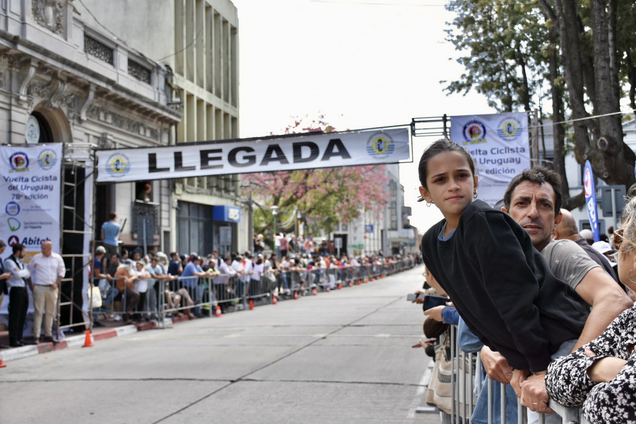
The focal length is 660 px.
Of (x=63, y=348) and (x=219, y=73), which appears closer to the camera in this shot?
(x=63, y=348)

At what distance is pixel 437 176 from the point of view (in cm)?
254

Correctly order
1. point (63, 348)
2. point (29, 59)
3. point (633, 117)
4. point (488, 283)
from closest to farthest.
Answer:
point (488, 283), point (63, 348), point (29, 59), point (633, 117)

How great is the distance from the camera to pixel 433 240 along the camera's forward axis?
2.65 m

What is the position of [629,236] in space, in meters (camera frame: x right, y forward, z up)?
(0.99, 2.10, -0.08)

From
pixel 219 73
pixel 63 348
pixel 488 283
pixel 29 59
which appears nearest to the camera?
pixel 488 283

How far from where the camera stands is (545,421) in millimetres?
2465

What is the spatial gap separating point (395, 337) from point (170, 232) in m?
15.0

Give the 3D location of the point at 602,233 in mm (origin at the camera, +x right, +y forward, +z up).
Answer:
(16833, 39125, -1241)

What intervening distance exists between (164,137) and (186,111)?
407 centimetres

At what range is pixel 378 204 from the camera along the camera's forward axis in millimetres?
43531

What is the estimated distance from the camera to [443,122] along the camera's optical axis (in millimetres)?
13664

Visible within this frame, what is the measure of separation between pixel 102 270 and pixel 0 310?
4.05m

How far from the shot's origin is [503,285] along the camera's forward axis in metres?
2.25

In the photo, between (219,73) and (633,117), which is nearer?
(633,117)

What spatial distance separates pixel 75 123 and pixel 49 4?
134 inches

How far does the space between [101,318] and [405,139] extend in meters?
9.36

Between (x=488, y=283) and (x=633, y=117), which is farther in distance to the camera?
(x=633, y=117)

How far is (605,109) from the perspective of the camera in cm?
1291

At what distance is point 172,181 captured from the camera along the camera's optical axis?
84.7 feet

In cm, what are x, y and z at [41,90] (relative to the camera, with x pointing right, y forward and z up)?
(-741, 1773, 324)

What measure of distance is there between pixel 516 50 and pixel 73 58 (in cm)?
1384

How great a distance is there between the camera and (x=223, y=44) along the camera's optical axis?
1357 inches
